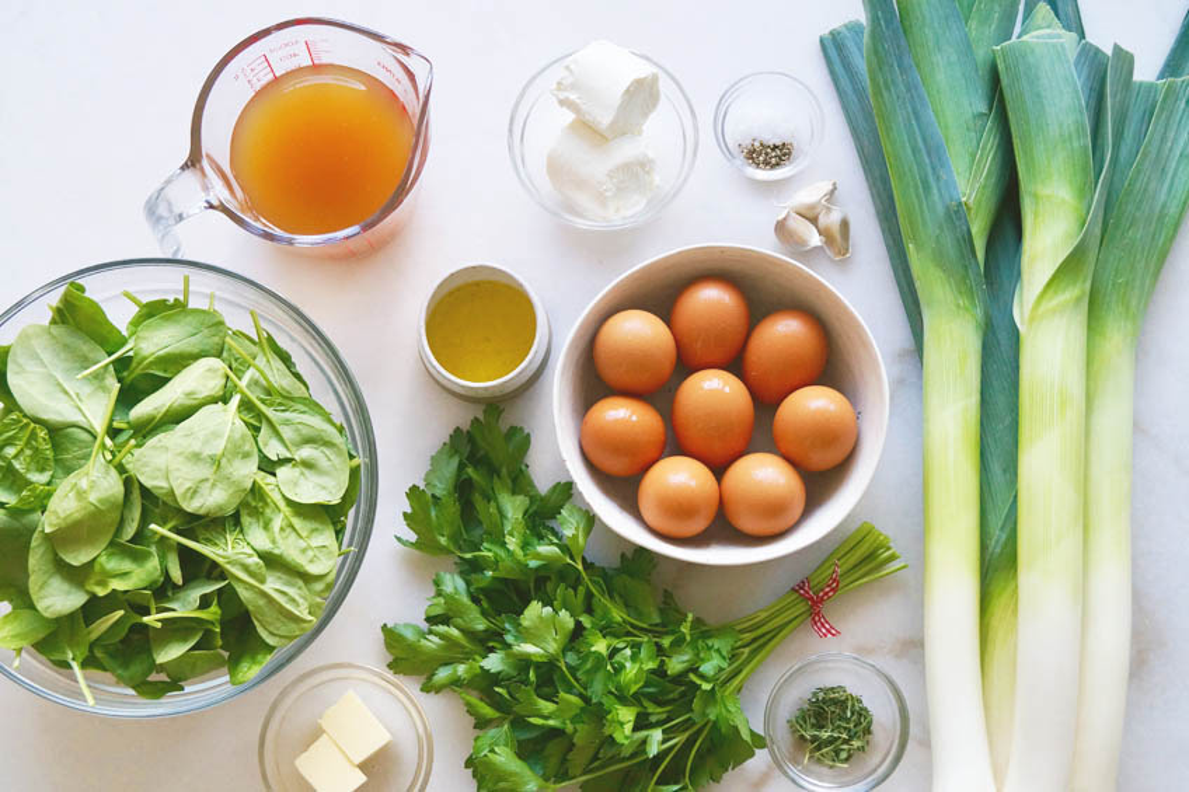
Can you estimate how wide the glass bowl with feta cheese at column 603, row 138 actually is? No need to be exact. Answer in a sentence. I'd put it at 4 inches.
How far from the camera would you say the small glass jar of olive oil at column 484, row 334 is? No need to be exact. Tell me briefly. 34 inches.
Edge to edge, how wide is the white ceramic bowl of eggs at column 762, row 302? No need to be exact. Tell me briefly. Around 7 inches across.
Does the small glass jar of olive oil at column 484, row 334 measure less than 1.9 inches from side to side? no
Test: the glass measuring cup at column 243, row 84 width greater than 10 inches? no
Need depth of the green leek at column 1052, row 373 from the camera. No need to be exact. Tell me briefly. Looks like 32 inches.
